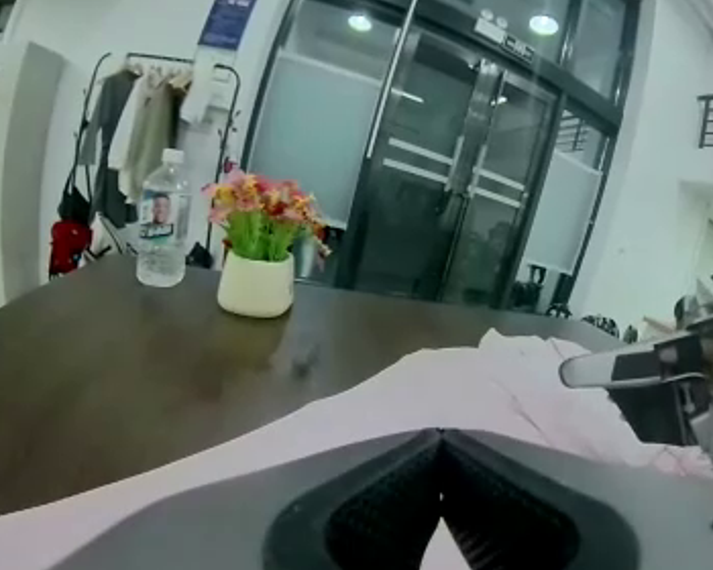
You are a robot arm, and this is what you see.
What's the as-the-crow-flies distance from the surface at [524, 239] to the surface at [577, 51] (meters)?
2.22
Do you think the surface at [640, 375] or the surface at [451, 288] is closer to the camera?
surface at [640, 375]
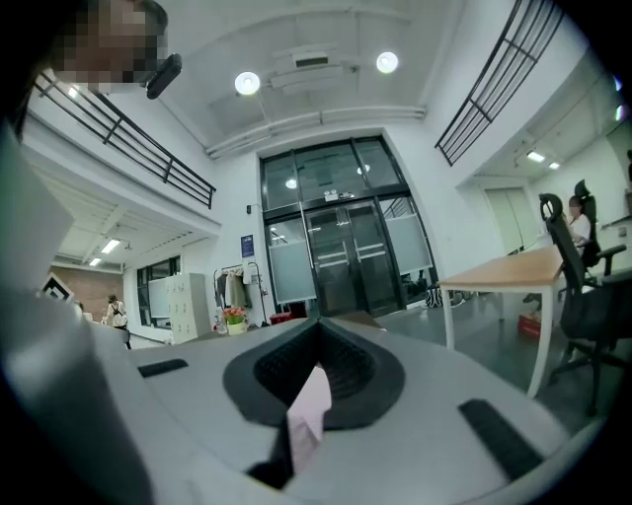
What's the as-the-crow-flies distance from the surface at [419, 320] to the surface at [393, 319] (meters)?
0.48
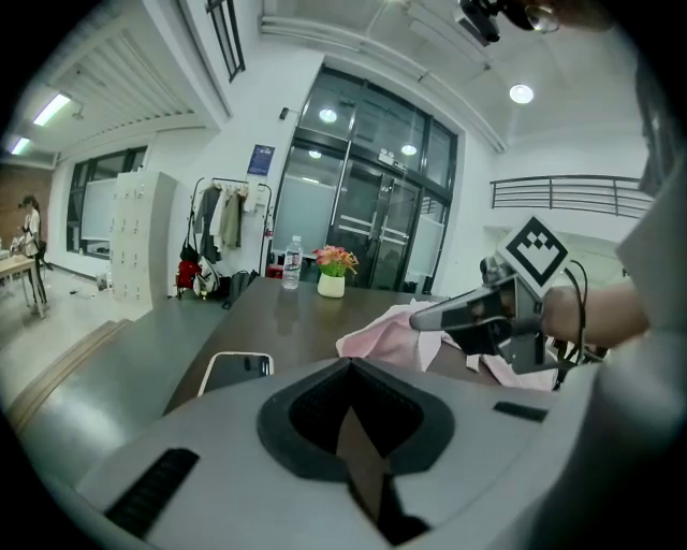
What's the as-the-crow-flies distance from the surface at [353, 175] to the surface at [479, 326] (meters)?
2.99
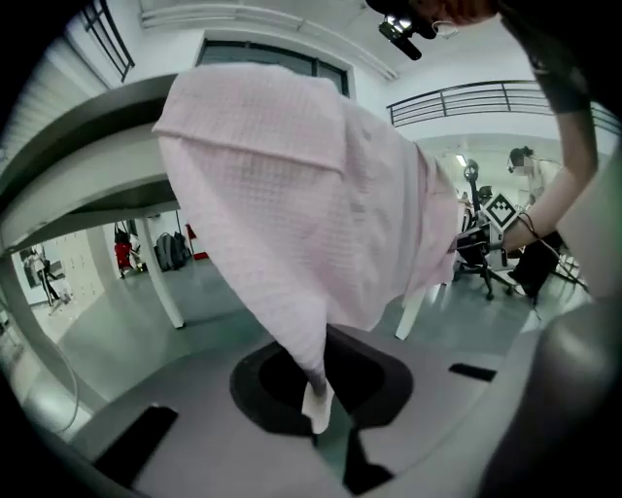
What's the as-the-crow-flies distance from the surface at [188, 260] to the surface at [209, 368] (meters)?
1.98
